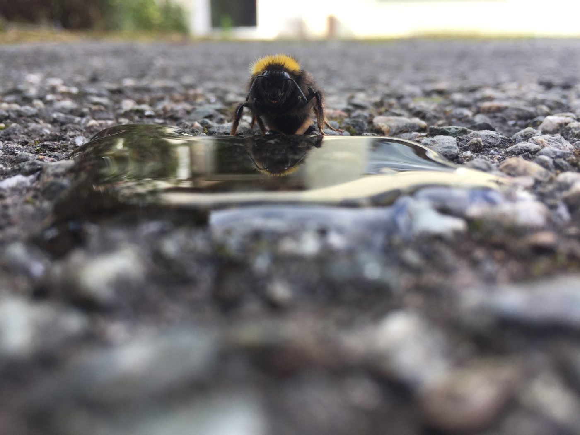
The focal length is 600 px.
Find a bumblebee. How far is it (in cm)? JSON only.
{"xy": [282, 98], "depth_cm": 9.2}
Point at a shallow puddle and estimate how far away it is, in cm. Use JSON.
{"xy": [251, 170], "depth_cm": 7.4}
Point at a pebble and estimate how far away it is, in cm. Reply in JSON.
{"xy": [100, 276], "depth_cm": 5.7}
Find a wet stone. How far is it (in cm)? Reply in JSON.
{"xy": [398, 124], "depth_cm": 11.2}
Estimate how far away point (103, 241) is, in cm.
6.2
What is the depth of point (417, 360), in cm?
5.2
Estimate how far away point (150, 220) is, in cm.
6.4
